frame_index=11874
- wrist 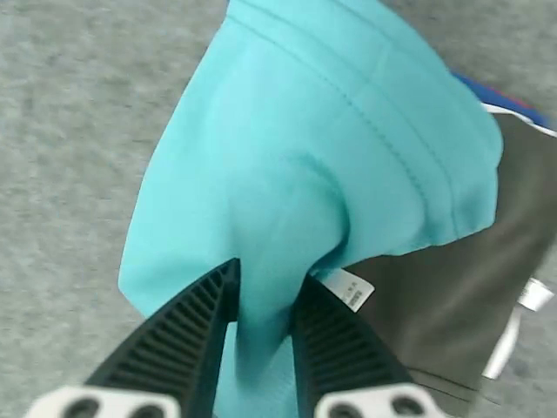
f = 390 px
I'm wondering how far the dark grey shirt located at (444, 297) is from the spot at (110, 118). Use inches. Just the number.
9.4

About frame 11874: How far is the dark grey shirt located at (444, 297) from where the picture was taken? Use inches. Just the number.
8.6

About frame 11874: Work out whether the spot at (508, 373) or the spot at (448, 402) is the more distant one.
spot at (508, 373)

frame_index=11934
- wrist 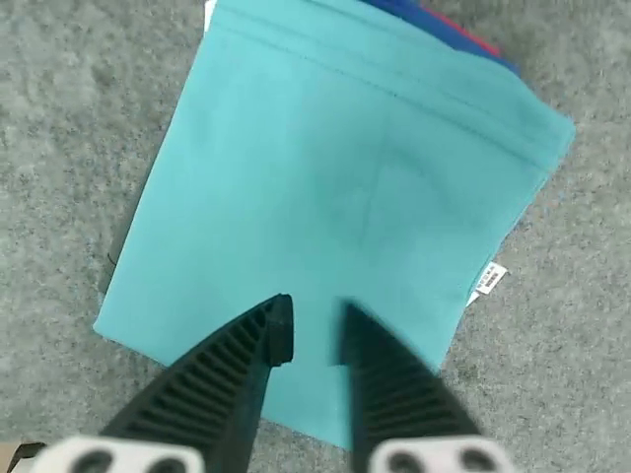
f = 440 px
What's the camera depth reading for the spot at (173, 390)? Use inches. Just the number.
3.6

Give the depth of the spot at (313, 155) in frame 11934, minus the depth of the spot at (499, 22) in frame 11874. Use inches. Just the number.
-3.4

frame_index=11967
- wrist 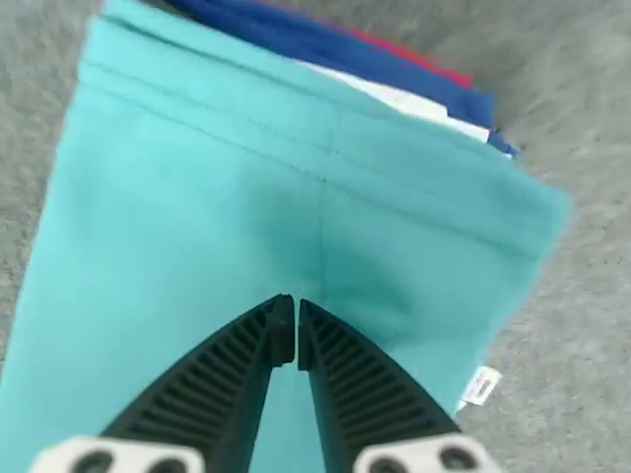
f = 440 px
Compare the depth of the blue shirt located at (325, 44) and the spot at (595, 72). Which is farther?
spot at (595, 72)

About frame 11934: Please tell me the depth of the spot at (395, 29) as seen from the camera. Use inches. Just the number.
6.9

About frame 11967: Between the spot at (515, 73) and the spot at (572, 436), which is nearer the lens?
spot at (515, 73)

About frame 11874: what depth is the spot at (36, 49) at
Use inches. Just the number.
10.2

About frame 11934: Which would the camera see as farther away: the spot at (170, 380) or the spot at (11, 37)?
spot at (11, 37)

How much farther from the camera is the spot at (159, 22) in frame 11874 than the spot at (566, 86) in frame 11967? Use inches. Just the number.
1.6

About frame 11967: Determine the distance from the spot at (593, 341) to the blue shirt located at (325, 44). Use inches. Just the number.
8.6

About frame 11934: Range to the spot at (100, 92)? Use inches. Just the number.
8.9

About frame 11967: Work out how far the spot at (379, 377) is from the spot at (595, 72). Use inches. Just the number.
8.2

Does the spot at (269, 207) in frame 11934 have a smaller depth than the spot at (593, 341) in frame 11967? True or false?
true

